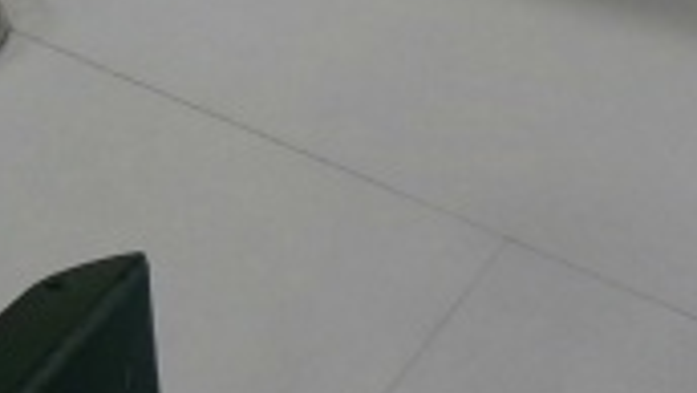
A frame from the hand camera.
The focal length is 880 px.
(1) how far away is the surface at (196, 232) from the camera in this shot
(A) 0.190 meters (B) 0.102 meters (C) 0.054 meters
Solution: A
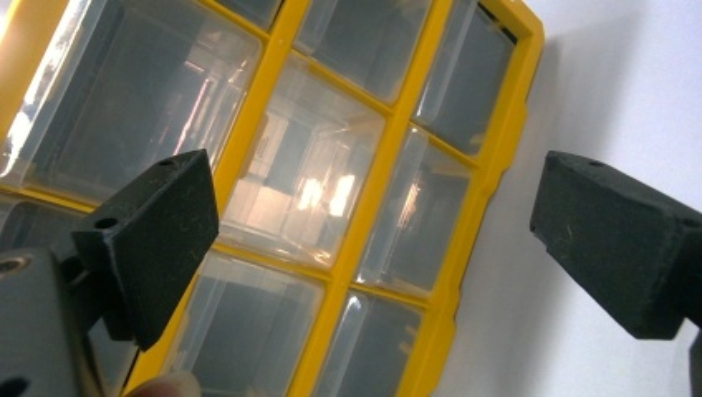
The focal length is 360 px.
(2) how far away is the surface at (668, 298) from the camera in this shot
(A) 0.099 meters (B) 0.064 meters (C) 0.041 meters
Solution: B
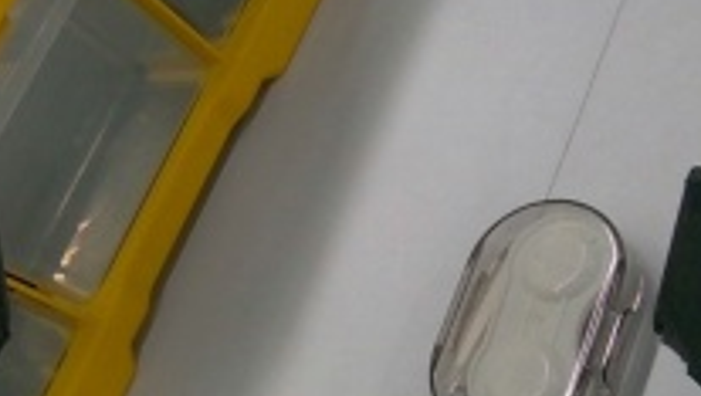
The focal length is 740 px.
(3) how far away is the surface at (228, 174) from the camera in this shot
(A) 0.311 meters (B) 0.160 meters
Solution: A
